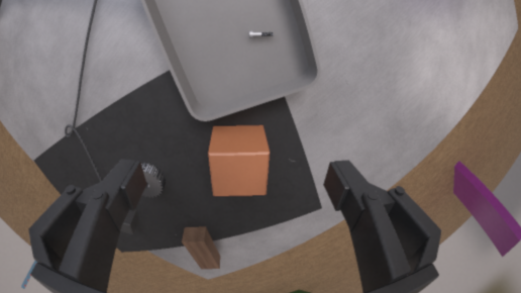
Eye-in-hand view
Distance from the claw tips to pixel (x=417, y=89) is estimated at 25.7 centimetres.
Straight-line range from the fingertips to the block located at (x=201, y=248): 25.0 centimetres.
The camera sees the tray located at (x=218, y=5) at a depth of 16.7 centimetres.
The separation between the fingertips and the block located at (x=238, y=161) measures 8.0 centimetres.
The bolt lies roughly 12.5 centimetres from the fingertips.
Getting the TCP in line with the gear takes 9.6 centimetres to the left and 9.8 centimetres down.
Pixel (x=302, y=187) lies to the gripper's right.
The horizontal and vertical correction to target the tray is 1.4 centimetres to the left and 8.3 centimetres up.
